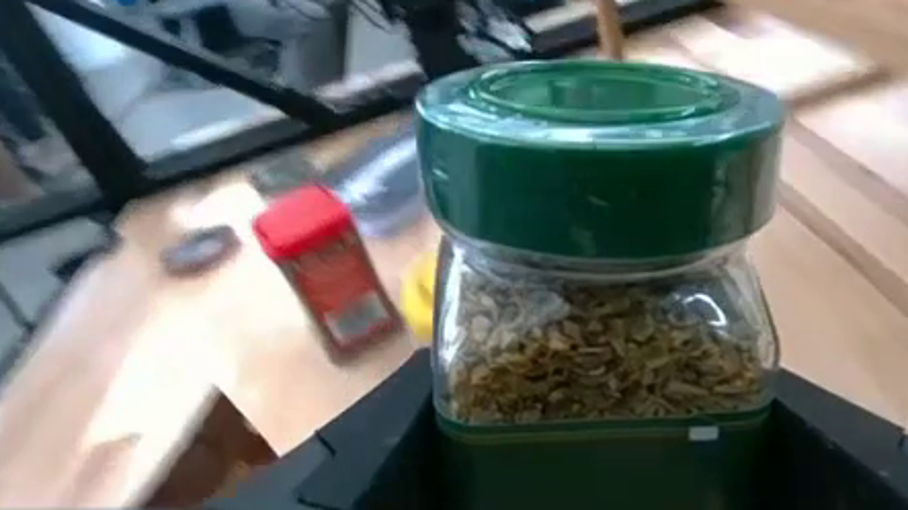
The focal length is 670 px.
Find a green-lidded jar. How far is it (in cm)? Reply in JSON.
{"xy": [601, 160], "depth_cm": 6.3}
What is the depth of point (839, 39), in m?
0.17
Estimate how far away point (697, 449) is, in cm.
7.5
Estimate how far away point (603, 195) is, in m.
0.06
